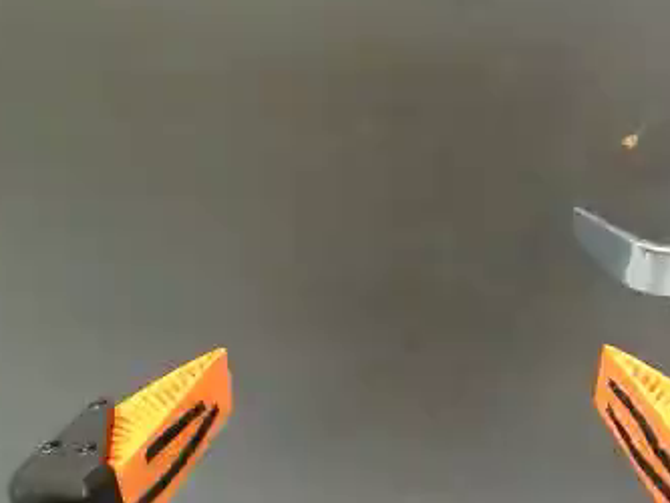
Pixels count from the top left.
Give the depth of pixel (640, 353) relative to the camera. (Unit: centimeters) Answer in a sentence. From where the picture was taken, pixel (640, 353) is about 27.4 cm away.
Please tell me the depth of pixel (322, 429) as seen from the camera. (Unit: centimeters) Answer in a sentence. From the viewpoint of this photo, pixel (322, 429) is 35.7 cm away.
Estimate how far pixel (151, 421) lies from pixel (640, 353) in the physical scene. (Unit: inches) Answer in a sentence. The direct distance between pixel (640, 353) and pixel (151, 421) works out to 10.8 in.
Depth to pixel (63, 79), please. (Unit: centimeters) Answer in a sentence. Pixel (63, 79) is at a depth of 26.6 cm.
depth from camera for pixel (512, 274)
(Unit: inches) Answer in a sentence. Measured from the camera, pixel (512, 274) is 10.5 in away.
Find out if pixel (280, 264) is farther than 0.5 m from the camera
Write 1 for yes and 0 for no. 0
